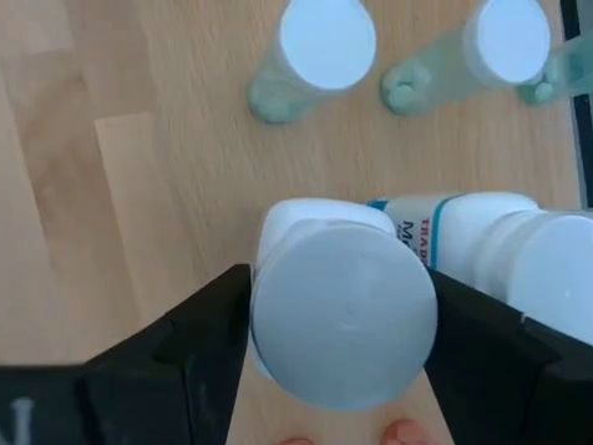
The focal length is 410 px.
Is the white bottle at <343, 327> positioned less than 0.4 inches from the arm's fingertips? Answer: no
